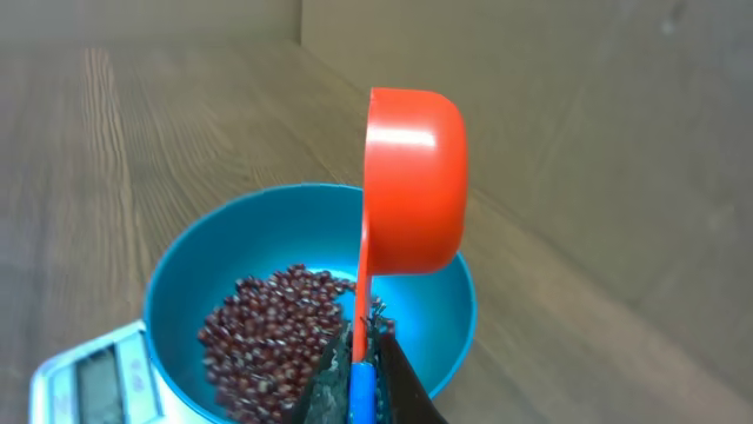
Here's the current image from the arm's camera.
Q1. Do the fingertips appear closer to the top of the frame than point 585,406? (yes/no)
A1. yes

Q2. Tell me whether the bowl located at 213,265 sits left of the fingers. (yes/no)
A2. yes

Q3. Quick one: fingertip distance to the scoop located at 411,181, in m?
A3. 0.043 m

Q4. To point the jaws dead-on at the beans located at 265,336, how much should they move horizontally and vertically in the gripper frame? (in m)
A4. left: 0.065 m, then down: 0.092 m

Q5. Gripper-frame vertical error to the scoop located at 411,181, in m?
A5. up: 0.037 m

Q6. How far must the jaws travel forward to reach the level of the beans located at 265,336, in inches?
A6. 4.1 in

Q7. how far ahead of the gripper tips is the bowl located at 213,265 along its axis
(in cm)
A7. 12.8 cm

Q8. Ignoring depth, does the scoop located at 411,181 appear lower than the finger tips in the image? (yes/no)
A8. no

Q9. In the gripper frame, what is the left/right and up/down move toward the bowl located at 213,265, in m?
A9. left: 0.100 m, then down: 0.058 m

